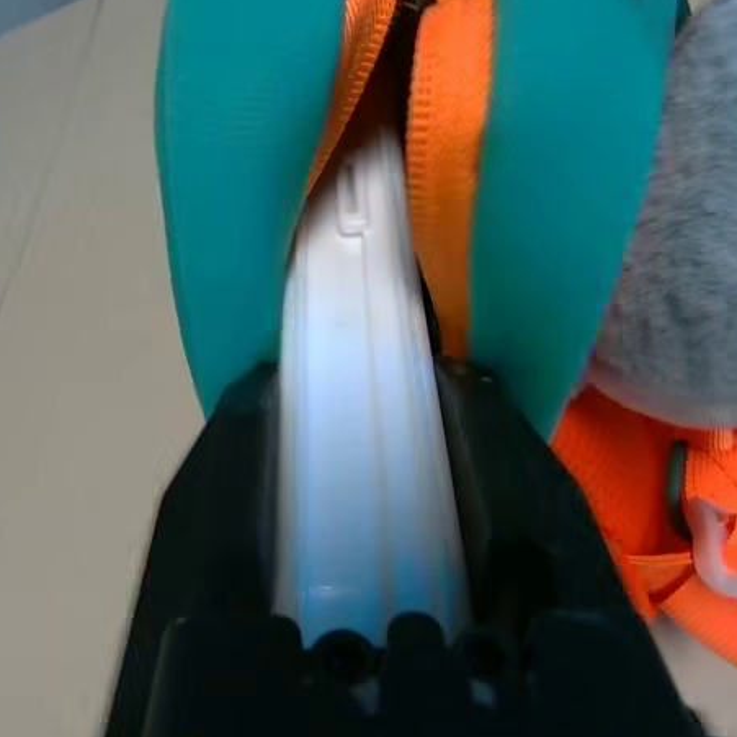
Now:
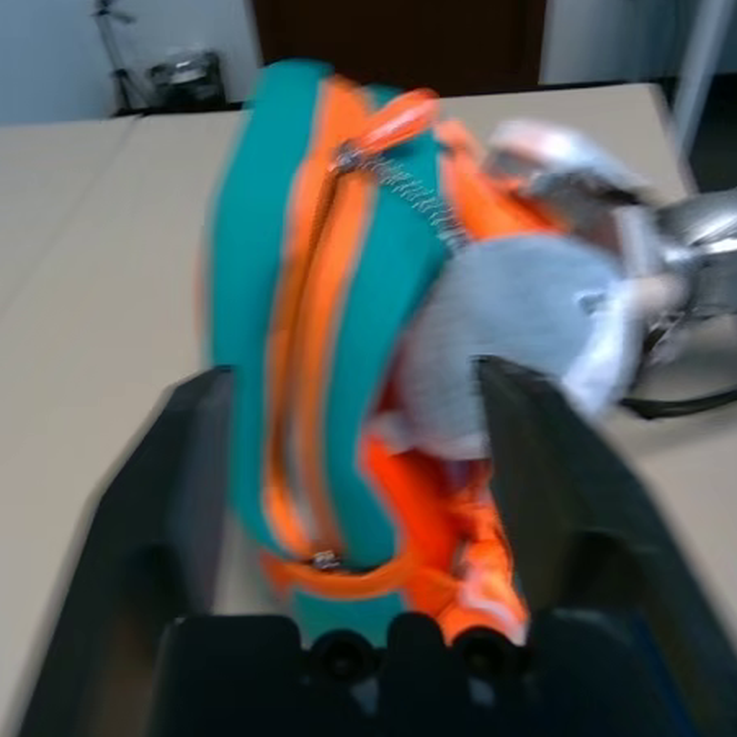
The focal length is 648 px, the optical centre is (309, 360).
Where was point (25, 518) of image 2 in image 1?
[102, 498]
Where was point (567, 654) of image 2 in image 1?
on the gripper
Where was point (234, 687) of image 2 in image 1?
on the gripper
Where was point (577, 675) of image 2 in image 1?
on the gripper
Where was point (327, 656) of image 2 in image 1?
on the gripper
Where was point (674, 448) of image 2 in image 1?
out of view
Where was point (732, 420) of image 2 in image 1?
out of view
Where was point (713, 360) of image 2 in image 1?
out of view
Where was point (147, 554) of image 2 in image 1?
on the gripper
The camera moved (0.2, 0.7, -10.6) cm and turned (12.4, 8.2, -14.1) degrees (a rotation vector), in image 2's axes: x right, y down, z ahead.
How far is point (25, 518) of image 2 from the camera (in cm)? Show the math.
Match in image 1: (102, 498)
Lens distortion: small
Corrected for the turn = (102, 498) rotated by (-12.4, -8.2, 14.1) degrees = (-74, 591)
Disparity in x = -74 - 25 = -99 px
Pixels from centre = -74 - 309 = -383 px
Depth = (focal length * move right - pixels from centre * move ahead) / disparity = (648 * 0.2 - (-383) * (-10.6)) / (-99) = (129.6 - 4059.8) / (-99) = -3930.2 / (-99) = 39.7 cm
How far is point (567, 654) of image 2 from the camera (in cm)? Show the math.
Match in image 1: it moves with the camera, so can't triangulate
Estimated depth ~ 6.3 cm
